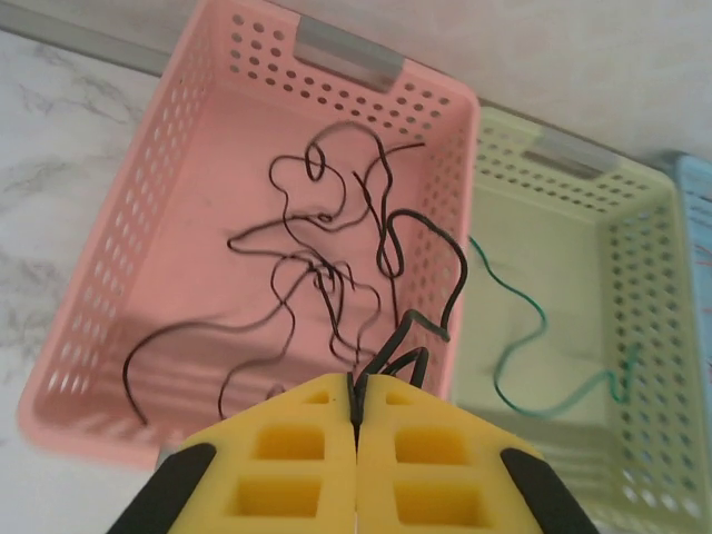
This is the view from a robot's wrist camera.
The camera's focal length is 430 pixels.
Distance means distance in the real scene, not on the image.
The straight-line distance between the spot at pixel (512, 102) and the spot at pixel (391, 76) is 11.8cm.
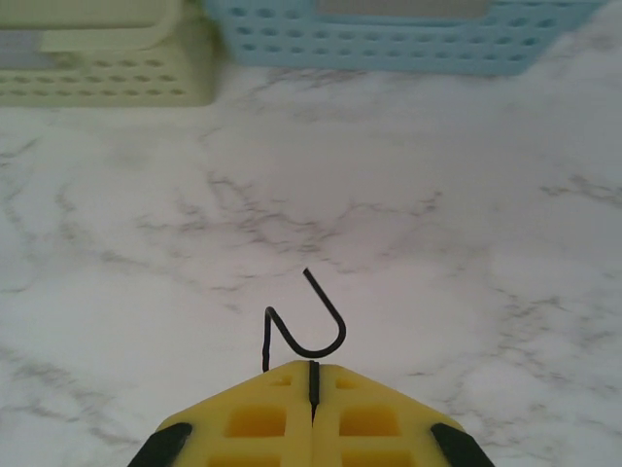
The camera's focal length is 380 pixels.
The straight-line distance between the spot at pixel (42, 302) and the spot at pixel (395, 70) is 26.9cm.
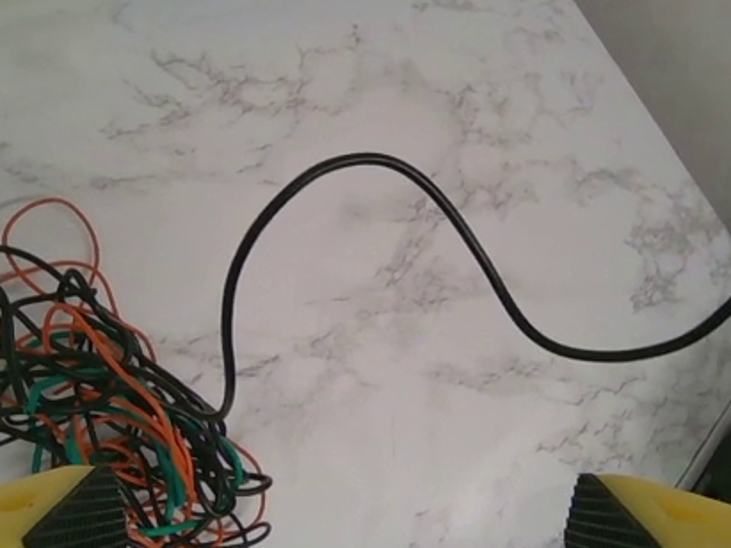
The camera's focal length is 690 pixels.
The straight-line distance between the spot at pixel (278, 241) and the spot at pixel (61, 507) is 27.7cm.
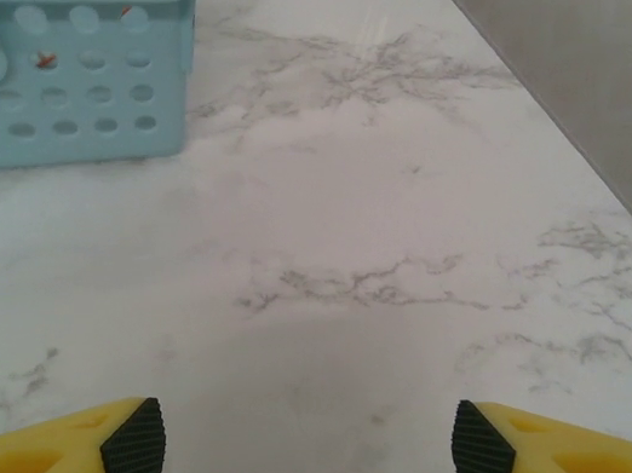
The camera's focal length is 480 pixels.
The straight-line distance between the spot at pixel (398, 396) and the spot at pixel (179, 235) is 10.3cm.
